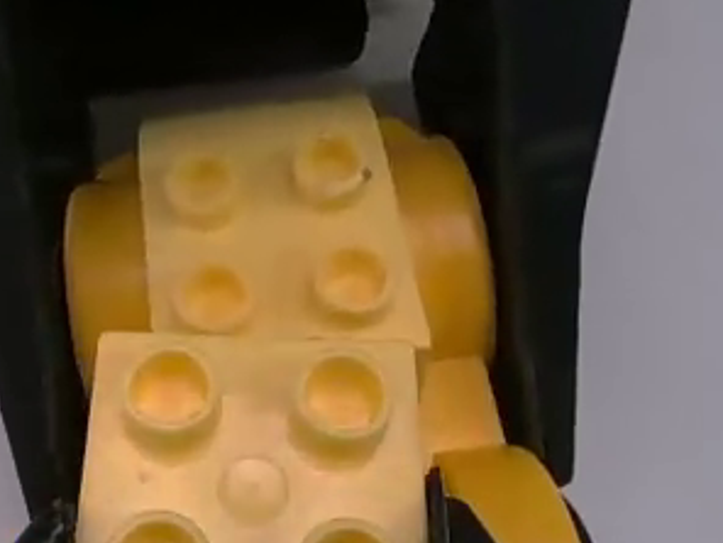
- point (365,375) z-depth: 0.097 meters
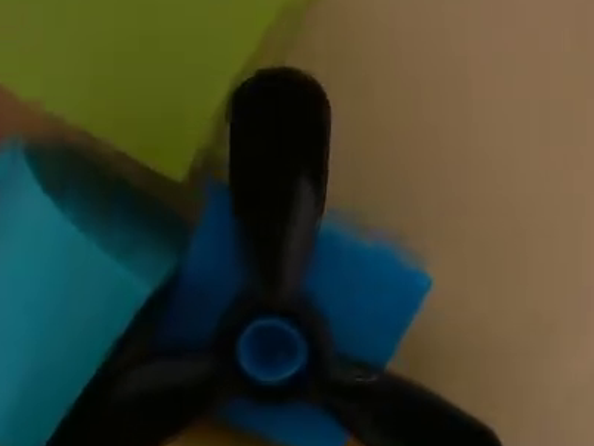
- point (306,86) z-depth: 0.067 meters
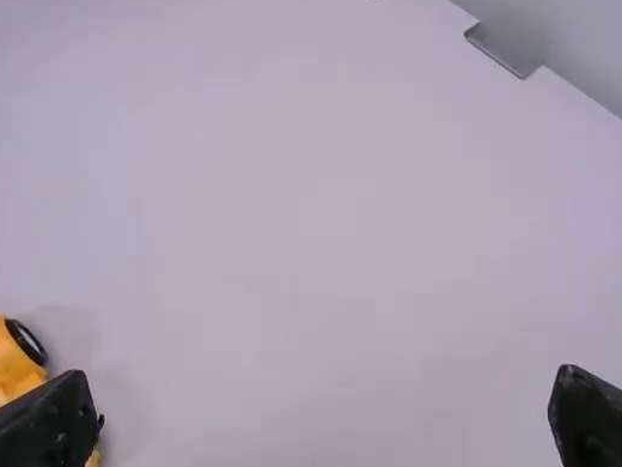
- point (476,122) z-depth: 0.342 meters
